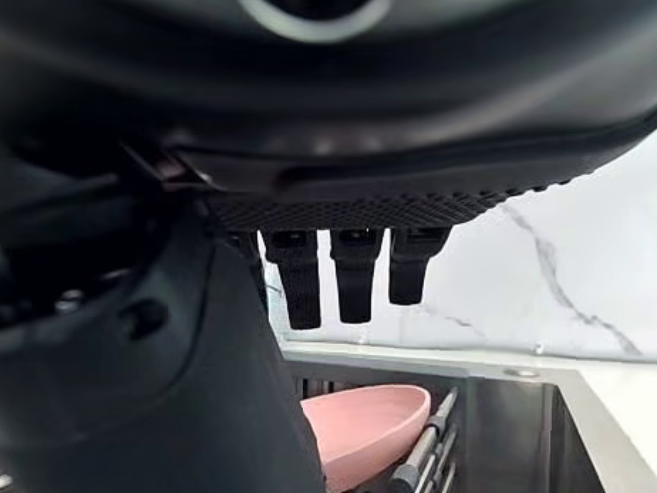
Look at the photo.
How far away does pixel (x=390, y=313) sit from the point where this was shot? No need to be exact. Spell it out. Answer: twenty-two inches
Where along the depth axis is pixel (x=555, y=287), counting from the camera? No need to be exact. Spell it out. Answer: nineteen inches
Compare the depth of pixel (x=522, y=385) and pixel (x=351, y=176). Which is farther? Answer: pixel (x=522, y=385)
How much deeper does pixel (x=516, y=388) sit in the image than pixel (x=322, y=141)? No need to be exact. Spell it out. Answer: eleven inches
